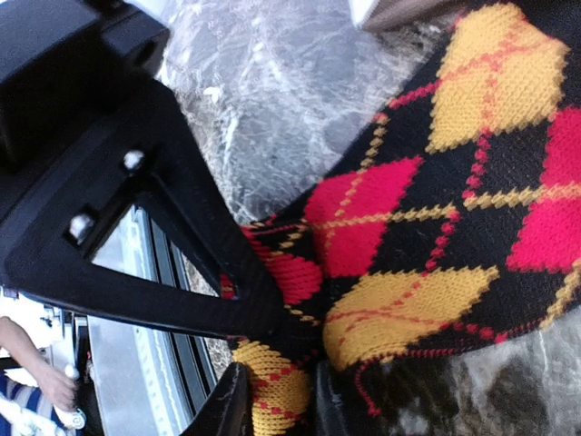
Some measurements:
- Pixel (283, 164) to pixel (301, 302), how far?
[A] 4.1 cm [B] 5.8 cm
- [B]
- What's the range from the camera to pixel (283, 164)?
[A] 7.1 cm [B] 12.8 cm
- [B]
- How far into the scene is pixel (149, 138), counting from the camera?
[A] 3.3 cm [B] 7.2 cm [C] 4.9 cm
- [B]
- Tell me which of pixel (380, 205) and pixel (99, 177) sits nearer to the lens.
[A] pixel (380, 205) [B] pixel (99, 177)
- [B]
- At what distance from the camera does pixel (236, 417) appear?
[A] 9.7 cm [B] 6.9 cm
- [B]
- Please determine how far apart pixel (380, 205) and pixel (236, 417) are.
[A] 12.1 cm [B] 7.0 cm
- [B]
- Using depth, how far is pixel (99, 177) from pixel (260, 260)?
[A] 3.3 cm [B] 2.1 cm [C] 8.3 cm [D] 5.2 cm
- [D]
- How much distance separates the camera from pixel (301, 302)?
[A] 9.6 cm [B] 2.3 cm [C] 3.7 cm [D] 6.0 cm
- [A]
